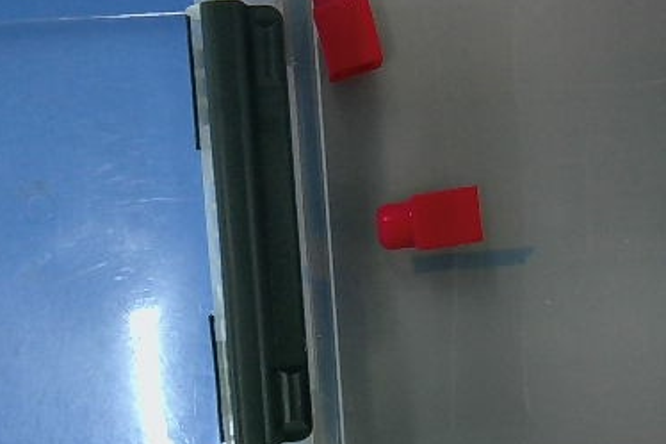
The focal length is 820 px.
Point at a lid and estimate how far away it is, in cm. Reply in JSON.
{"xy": [2, 209], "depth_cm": 50.6}
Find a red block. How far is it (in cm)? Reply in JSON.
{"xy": [342, 9], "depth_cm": 45.5}
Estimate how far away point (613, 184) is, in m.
0.492
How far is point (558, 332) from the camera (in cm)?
50.0
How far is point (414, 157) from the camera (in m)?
0.495
